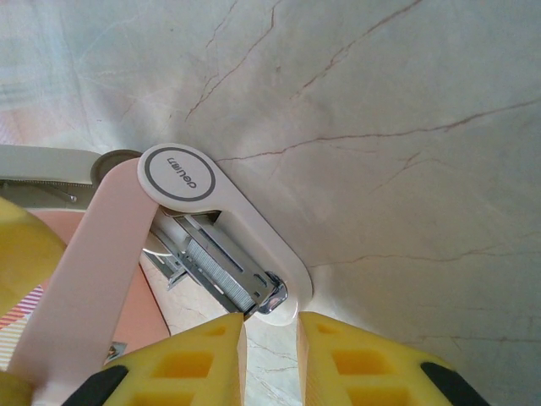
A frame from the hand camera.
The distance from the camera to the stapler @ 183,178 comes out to ten centimetres.
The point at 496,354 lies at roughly seven centimetres from the camera.
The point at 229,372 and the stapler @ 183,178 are six centimetres apart.
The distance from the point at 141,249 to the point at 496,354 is nine centimetres.
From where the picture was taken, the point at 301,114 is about eight centimetres away.
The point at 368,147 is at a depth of seven centimetres.
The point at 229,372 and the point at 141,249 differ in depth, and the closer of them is the point at 229,372.
